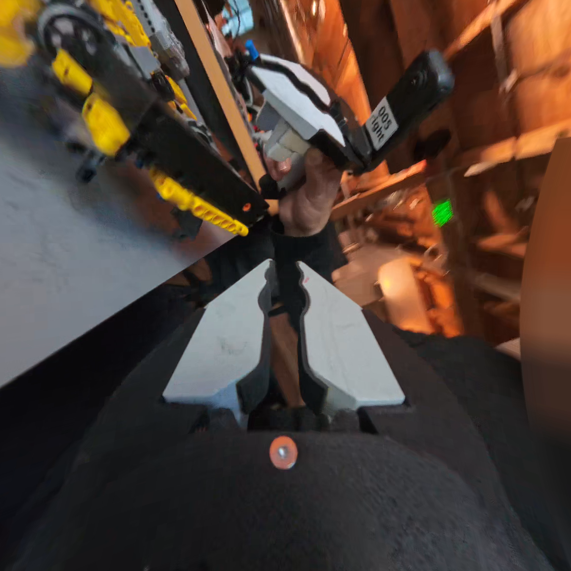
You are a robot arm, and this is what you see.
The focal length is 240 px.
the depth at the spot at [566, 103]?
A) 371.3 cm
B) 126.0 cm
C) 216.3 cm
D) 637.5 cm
C)

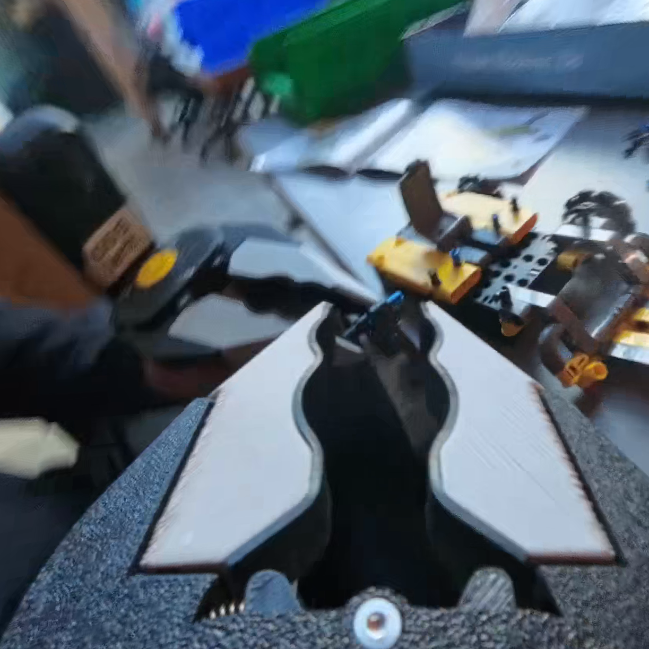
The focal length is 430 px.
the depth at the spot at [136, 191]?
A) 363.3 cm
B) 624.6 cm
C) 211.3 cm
A)

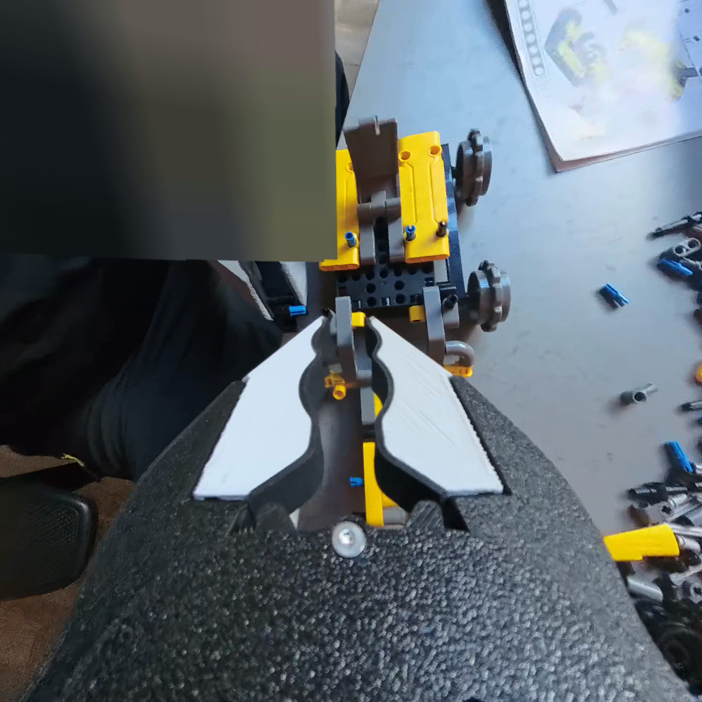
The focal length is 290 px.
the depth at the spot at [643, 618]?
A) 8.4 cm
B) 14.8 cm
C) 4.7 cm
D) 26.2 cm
B)

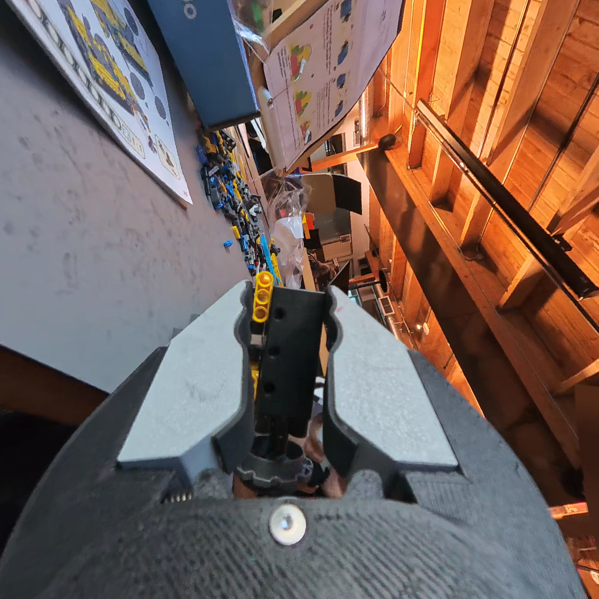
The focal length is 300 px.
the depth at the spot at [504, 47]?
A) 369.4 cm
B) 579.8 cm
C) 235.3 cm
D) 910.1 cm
A)

